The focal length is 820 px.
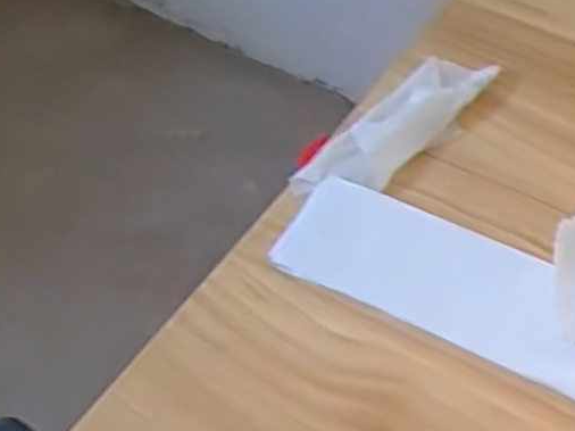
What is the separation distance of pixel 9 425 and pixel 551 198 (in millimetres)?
409

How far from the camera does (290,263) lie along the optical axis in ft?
2.02

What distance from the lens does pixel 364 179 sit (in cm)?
64.5

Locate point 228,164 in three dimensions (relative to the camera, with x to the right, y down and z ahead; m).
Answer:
(-0.107, -0.100, 1.636)

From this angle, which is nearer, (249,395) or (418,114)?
(249,395)

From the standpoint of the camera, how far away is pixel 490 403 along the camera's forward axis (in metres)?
0.50

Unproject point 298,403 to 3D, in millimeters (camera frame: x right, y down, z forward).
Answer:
(9, 122, 549)

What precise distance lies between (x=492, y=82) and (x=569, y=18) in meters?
0.10

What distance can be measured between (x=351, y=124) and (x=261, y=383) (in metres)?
0.23

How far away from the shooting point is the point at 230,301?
61.2 cm

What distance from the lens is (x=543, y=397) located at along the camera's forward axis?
1.640ft

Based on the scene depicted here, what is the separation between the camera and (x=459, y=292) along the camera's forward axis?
56.5cm

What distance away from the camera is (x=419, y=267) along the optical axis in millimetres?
586

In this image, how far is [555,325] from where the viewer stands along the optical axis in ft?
1.72

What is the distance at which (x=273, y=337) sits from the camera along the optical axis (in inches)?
22.92

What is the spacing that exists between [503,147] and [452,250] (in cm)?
10.7

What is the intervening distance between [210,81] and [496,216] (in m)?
1.05

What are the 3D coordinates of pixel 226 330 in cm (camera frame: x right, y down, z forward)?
(-4.0, 8.1, 60.2)

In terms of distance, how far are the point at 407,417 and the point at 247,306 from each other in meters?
0.15
